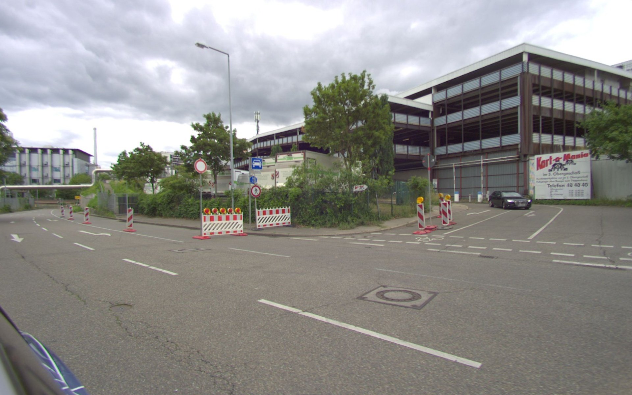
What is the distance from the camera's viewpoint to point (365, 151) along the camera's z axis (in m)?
20.8

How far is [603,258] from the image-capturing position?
799 cm

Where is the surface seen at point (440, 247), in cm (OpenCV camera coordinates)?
(401, 152, 1018)

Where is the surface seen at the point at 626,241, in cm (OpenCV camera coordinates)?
(979, 137, 1018)

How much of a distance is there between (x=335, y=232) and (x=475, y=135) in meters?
44.5

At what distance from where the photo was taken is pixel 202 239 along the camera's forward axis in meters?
13.3

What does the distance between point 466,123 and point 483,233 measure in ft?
121

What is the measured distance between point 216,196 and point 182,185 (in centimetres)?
515

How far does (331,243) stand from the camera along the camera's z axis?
459 inches

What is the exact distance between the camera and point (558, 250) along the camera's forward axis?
356 inches

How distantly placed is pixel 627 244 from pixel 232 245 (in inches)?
476

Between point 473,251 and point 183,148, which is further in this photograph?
point 183,148

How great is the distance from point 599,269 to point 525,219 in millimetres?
12032

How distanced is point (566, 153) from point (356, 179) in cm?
2657

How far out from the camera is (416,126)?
149ft

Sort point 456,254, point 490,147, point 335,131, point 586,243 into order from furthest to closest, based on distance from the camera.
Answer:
point 490,147, point 335,131, point 586,243, point 456,254

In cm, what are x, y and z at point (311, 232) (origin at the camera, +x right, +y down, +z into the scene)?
(0, 161, 1498)

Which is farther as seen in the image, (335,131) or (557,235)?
(335,131)

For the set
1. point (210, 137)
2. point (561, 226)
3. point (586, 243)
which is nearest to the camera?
point (586, 243)

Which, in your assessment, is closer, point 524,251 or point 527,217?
point 524,251

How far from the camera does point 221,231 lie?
1491 cm

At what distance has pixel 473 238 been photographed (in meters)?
11.8

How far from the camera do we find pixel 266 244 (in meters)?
11.3
